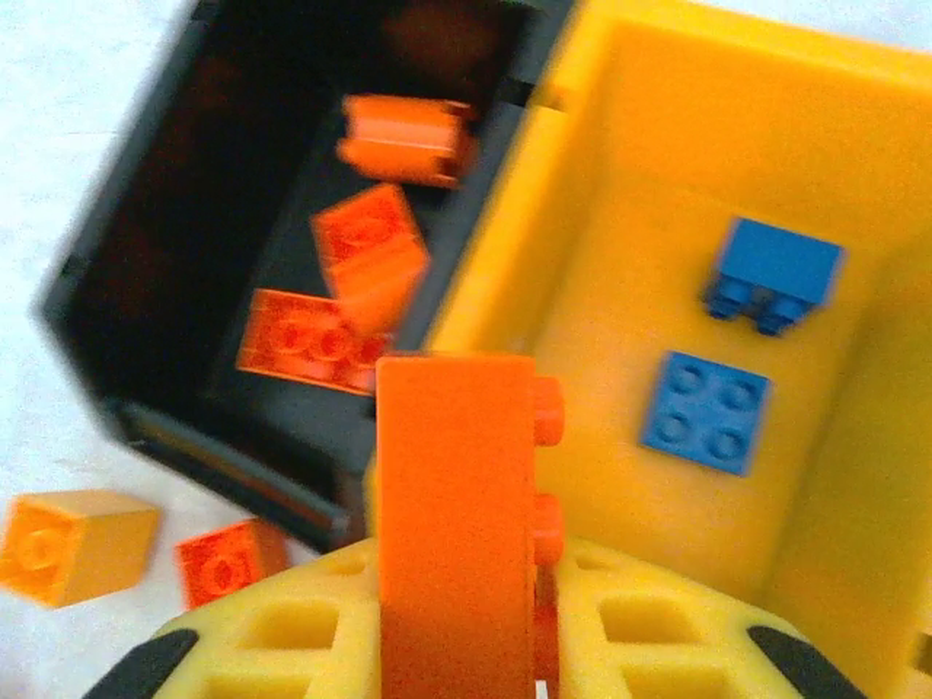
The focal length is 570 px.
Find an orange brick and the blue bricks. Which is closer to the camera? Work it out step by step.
Orange brick: pixel (455, 524), depth ~ 7.1 cm
Blue bricks: pixel (708, 412), depth ~ 17.5 cm
Compare the depths: 7.1 < 17.5
Closer to the camera: orange brick
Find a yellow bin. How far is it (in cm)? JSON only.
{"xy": [641, 190], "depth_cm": 21.1}
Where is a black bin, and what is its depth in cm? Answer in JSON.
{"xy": [219, 452], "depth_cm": 18.8}
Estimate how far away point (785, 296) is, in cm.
16.8
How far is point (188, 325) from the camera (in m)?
0.219
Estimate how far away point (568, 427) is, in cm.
20.2
